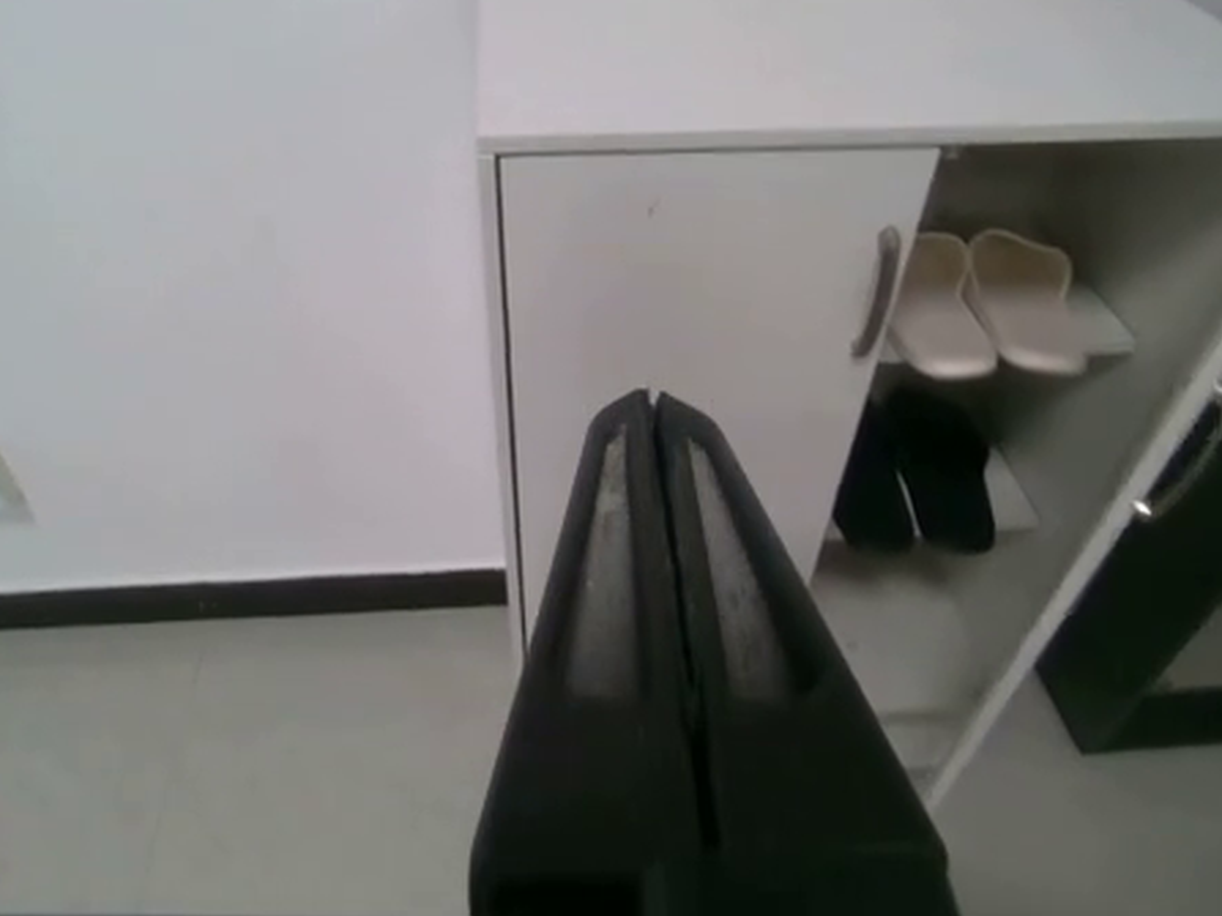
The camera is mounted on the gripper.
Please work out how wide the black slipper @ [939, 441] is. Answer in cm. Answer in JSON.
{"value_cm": 10.0}
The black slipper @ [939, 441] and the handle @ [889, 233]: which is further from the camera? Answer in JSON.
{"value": "black slipper"}
